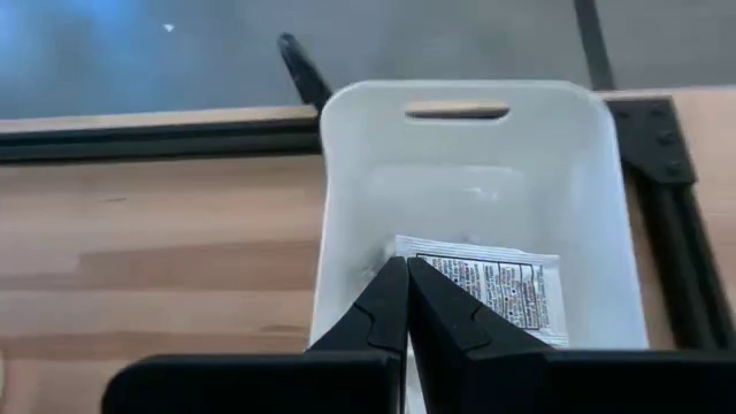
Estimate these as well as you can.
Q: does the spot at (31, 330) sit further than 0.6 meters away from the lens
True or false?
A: False.
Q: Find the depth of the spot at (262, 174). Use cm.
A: 26.8 centimeters.
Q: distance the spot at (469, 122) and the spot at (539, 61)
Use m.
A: 1.070 meters.
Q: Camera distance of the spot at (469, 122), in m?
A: 0.205 meters.
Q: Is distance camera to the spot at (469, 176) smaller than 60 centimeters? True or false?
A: True.
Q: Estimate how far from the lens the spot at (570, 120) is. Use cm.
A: 18.3 centimeters.
